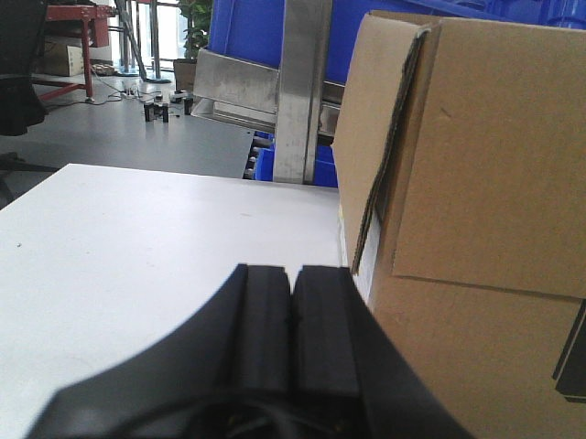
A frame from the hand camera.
Input: Find the distance between the surface at 183,296 and the camera. A rough figure will do.
Output: 43 cm
Input: How far from the surface at 417,225 is the surface at 533,163? A rough figure will do.
Output: 7 cm
Input: Is the surface at 500,426 nearer the camera than the surface at 185,334 is? True or false?
Output: false
Input: How much further away from here is the surface at 322,112 than the surface at 533,163? A rough figure will do.
Output: 46 cm
Input: Let me know the depth of the surface at 407,287. A rough figure will do.
Output: 27 cm
Input: distance from camera to the surface at 417,225? A rough figure will do.
Output: 25 cm
Input: In three-dimensional space, how far apart are the surface at 407,287 and the surface at 322,112? A rough figure will do.
Output: 46 cm
